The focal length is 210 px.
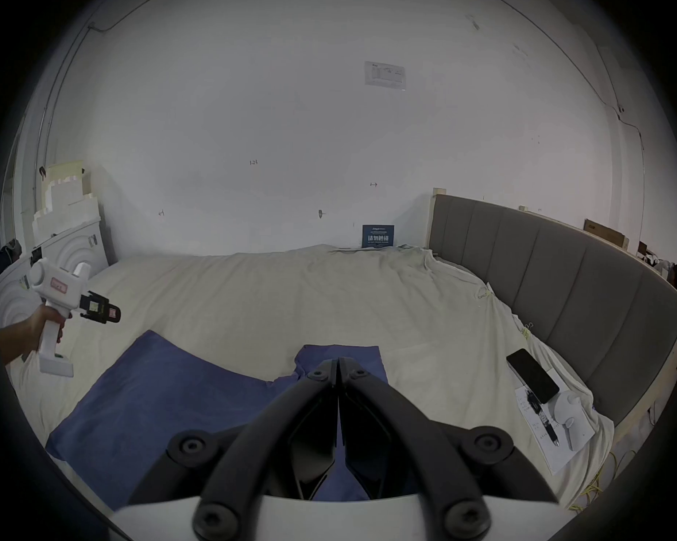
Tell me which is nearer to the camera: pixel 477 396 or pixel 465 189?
pixel 477 396

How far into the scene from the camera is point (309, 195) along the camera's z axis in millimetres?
1007

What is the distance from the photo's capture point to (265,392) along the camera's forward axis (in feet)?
1.012

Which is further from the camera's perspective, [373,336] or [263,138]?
[263,138]

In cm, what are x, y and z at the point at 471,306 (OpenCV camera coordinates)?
(39.0, 10.7, 52.3)

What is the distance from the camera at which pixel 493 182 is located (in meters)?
1.029

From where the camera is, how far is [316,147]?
914mm

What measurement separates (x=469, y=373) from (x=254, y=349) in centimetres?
45.4

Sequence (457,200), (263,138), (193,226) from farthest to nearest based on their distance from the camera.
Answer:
(193,226) → (263,138) → (457,200)

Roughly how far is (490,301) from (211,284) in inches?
37.26

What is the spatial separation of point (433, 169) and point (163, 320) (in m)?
1.370

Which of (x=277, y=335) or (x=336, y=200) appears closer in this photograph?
(x=277, y=335)

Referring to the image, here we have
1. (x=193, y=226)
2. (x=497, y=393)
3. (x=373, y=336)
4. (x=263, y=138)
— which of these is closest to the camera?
(x=497, y=393)

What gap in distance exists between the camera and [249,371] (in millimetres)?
353

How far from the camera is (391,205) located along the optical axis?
106.2cm

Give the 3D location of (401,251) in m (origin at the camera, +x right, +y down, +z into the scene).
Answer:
(0.317, -0.097, 1.006)

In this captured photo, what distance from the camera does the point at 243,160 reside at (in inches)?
35.30

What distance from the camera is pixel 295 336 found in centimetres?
45.4

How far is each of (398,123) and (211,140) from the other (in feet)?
3.271

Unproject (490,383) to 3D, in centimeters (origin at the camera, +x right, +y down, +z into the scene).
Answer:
(29.6, 22.2, 29.4)

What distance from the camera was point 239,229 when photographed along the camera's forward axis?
3.399 ft

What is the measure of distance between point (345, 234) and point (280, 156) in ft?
1.767

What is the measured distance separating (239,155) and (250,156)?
0.205 ft
